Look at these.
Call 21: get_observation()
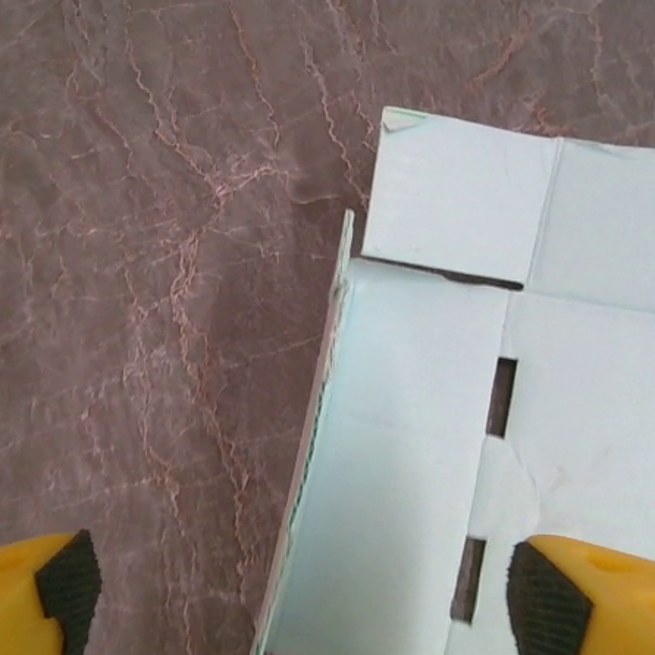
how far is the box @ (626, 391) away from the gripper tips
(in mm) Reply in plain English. I'd put it at 99 mm.
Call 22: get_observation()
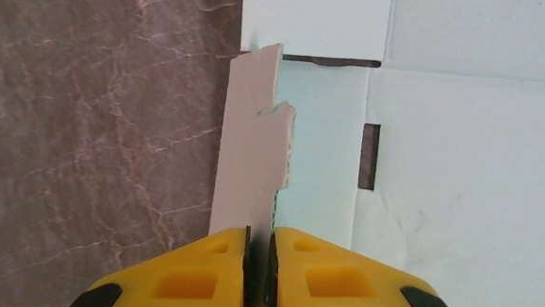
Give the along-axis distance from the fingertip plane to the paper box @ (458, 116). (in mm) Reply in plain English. 30 mm.
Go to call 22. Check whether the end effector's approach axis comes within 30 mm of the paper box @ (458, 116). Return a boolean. false
